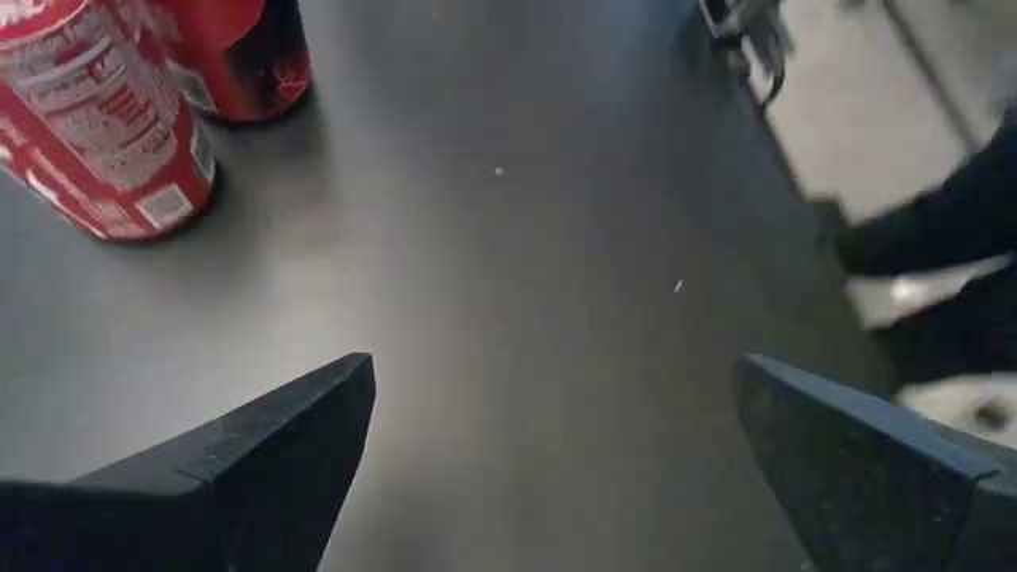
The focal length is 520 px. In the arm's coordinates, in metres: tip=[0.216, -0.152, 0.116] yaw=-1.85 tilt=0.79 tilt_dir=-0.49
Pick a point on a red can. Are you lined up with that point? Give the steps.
Red can: pixel (104, 145)
Spot straight below the gripper: (479, 452)
Error right in the picture: about -0.138 m
Error up in the picture: about 0.087 m
Picture right, in the arm's axes = (cos(yaw), sin(yaw)) = (cos(-1.85), sin(-1.85)) = (-0.276, -0.961)
Picture up, in the arm's axes = (-sin(yaw), cos(yaw)) = (0.961, -0.276)
Move = error right * picture right + error up * picture up = -0.138 * (-0.276, -0.961) + 0.087 * (0.961, -0.276) = (0.122, 0.109) m
Target = tip + move = (0.216, -0.152) + (0.122, 0.109) = (0.338, -0.043) m
Distance to move = sqrt(0.122^2 + 0.109^2) = 0.164 m
Lined up (within 0.02 m)? 0.164 >= 0.02, so no
